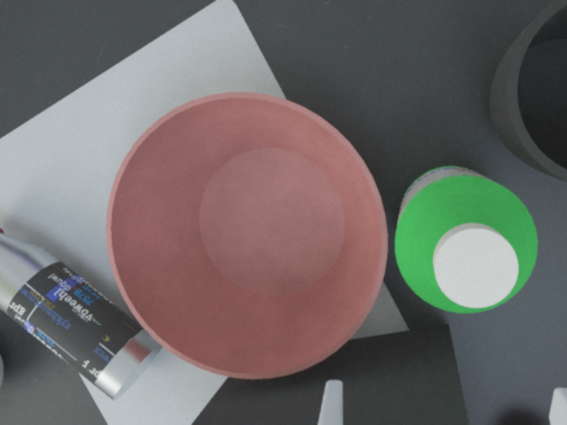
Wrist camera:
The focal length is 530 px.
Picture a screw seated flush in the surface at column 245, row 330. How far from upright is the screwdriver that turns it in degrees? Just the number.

62

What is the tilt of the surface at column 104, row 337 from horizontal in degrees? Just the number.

42

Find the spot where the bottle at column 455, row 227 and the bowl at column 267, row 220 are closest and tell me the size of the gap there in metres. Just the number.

0.005

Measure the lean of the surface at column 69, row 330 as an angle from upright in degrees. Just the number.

72

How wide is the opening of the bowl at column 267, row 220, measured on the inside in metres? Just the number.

0.149

